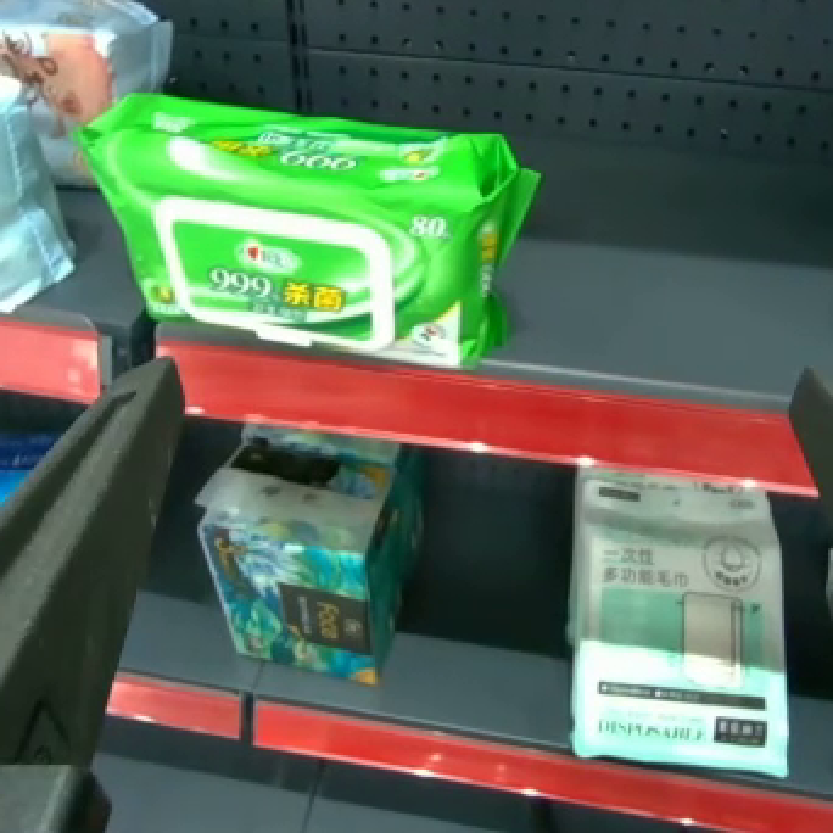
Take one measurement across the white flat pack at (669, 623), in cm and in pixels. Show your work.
True size ≈ 18.1 cm
Edges: (568, 623), (783, 623)
Size in the image = 783 - 568 = 215 px
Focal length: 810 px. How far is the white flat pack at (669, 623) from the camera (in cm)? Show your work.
Distance = focal length × true size / size in the image = 810 × 18.1 / 215 = 68.2 cm
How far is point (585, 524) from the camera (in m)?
0.737
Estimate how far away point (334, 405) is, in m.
0.439
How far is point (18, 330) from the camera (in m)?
0.428
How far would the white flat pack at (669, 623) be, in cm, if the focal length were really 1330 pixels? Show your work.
Distance = focal length × true size / size in the image = 1330 × 18.1 / 215 = 112.0 cm
